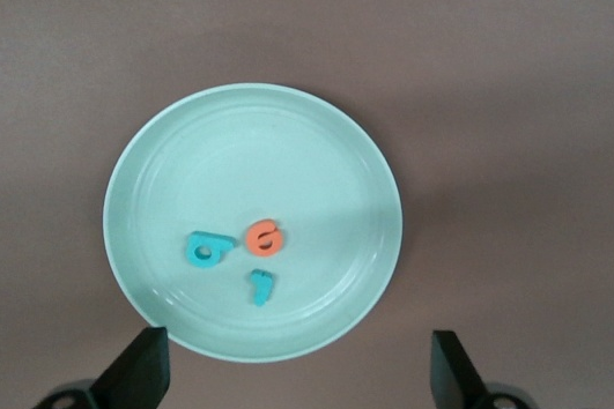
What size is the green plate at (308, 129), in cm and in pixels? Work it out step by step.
Real size ≈ 19.8 cm
Edge pixels: (103, 222), (402, 222)
Size in the image = 402 - 103 = 299 px
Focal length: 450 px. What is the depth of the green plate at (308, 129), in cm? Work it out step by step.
Depth = focal length * real size / size in the image = 450 * 19.8 / 299 = 29.8 cm
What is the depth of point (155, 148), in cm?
29.4
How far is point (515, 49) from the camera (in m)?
0.313
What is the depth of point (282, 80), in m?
0.304
